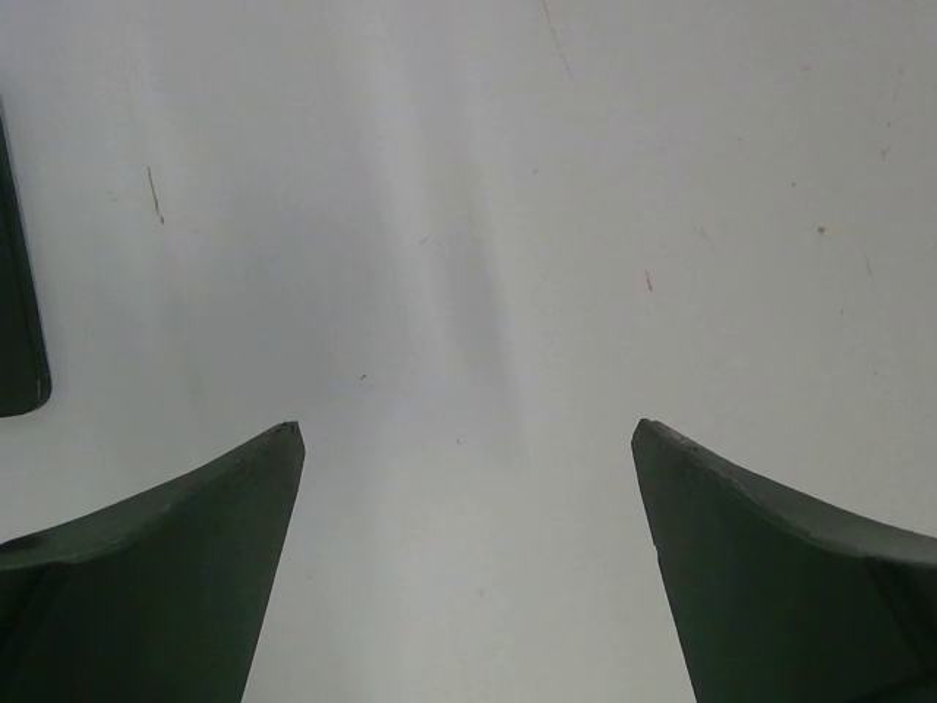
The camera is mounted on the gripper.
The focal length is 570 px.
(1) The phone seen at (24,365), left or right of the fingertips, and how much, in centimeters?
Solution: left by 19.5 cm
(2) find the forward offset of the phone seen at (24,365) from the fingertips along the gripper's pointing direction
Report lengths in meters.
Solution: roughly 0.074 m
